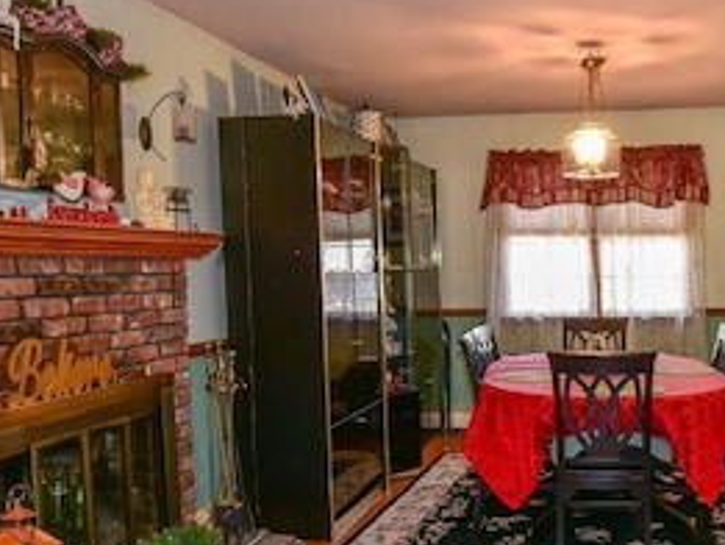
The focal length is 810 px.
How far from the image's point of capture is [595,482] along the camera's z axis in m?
3.09

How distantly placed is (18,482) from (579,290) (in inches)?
150

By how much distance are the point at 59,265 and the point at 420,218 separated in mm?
2918

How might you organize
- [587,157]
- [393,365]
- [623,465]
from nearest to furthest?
[623,465] → [587,157] → [393,365]

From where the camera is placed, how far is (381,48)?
419 centimetres

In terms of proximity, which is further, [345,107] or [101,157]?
[345,107]

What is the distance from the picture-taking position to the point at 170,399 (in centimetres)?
354

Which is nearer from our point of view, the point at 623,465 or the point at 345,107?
the point at 623,465

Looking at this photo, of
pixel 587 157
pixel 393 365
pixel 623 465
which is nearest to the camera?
pixel 623 465

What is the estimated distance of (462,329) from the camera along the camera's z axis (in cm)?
600

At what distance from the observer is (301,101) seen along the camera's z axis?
414 centimetres

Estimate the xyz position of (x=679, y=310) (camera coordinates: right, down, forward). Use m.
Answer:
(2.24, 0.26, 5.36)

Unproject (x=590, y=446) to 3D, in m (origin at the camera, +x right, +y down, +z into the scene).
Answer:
(0.93, 0.70, 3.12)

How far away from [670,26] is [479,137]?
2.46 metres

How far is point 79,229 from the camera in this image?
9.68 feet

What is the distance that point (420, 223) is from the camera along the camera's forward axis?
5.61 m

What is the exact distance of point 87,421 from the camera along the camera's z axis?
3.09 meters

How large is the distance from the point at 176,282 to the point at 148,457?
0.74 metres

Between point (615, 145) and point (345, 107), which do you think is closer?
point (615, 145)

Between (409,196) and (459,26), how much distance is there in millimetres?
1778

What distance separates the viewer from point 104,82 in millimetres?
3356

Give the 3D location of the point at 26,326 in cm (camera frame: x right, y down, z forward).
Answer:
(-104, 18, 293)

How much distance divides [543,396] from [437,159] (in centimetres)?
313
